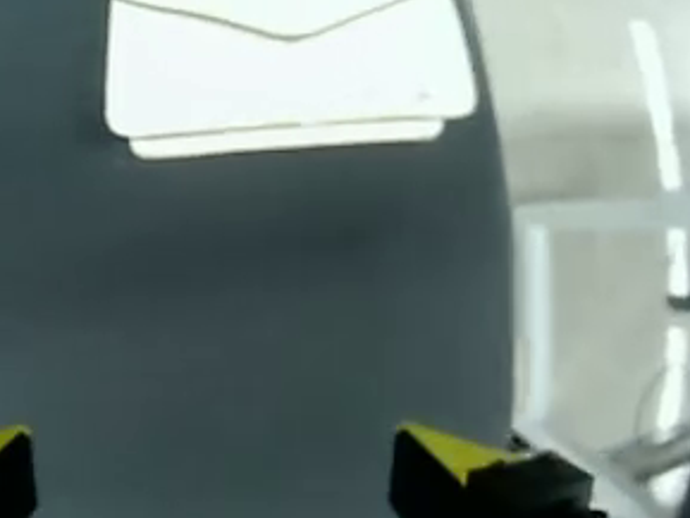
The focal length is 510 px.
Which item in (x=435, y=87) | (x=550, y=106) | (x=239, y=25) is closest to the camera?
(x=239, y=25)

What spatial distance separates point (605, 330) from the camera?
1.216 metres

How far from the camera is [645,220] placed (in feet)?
2.403

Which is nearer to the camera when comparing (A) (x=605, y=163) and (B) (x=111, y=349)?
(B) (x=111, y=349)

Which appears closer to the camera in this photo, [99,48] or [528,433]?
[99,48]

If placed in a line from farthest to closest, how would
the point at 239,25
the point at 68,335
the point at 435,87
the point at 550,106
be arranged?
the point at 550,106 → the point at 68,335 → the point at 435,87 → the point at 239,25

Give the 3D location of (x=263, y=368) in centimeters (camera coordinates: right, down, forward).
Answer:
(-5.0, 6.9, 31.2)

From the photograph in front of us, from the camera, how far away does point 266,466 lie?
0.316m

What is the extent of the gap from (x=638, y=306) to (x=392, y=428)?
3.937 feet

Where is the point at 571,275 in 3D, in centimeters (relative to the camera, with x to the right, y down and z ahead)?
(57.5, 4.3, 118.4)

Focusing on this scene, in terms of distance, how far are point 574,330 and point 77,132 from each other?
1219 mm

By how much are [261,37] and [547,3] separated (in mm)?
1176

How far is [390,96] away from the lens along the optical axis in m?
0.258

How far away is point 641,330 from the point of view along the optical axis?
4.073 ft

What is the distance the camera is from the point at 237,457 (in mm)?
313

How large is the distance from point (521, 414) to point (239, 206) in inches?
43.11

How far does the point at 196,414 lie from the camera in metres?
0.306

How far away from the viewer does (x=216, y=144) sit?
0.974 feet

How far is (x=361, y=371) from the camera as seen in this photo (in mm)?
324

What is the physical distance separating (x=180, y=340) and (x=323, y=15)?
210mm

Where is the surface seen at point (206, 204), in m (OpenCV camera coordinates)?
(-0.084, -0.034, 0.301)

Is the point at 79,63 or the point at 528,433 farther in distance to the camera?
the point at 528,433

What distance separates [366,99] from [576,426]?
127.4 centimetres
